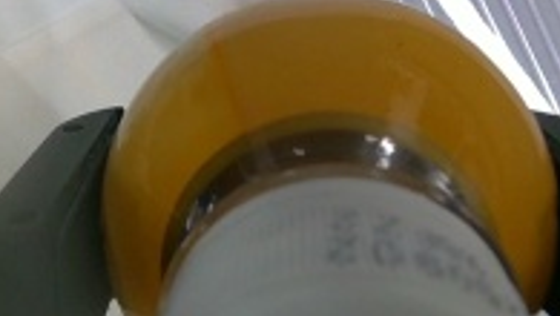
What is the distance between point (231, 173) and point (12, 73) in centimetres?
26.9

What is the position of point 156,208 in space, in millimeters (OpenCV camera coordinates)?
(-16, 6, 80)

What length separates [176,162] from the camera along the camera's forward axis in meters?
0.079

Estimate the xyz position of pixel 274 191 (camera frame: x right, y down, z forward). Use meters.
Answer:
(-0.001, 0.003, 0.066)

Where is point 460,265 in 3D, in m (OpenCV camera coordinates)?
(0.017, 0.010, 0.059)

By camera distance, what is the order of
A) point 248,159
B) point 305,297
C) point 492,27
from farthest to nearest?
point 492,27
point 248,159
point 305,297

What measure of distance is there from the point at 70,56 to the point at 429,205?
10.74 inches

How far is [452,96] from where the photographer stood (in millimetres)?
80

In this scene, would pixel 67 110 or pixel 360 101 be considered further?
pixel 67 110

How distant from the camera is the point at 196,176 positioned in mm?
77

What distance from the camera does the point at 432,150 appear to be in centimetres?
7.6

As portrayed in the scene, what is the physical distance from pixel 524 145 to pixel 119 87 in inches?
9.95

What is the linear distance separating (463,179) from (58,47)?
0.879 ft

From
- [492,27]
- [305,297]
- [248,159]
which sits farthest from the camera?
[492,27]

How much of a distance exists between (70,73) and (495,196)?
0.869 ft

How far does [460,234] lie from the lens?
6.4 centimetres

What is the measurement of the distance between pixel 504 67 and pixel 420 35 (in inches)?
9.24

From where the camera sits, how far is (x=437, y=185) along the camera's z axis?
0.071 meters

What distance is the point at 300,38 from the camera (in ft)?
0.259

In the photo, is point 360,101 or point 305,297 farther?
point 360,101

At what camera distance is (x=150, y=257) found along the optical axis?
0.082 metres

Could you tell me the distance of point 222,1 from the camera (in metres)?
0.226

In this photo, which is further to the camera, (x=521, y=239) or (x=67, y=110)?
(x=67, y=110)
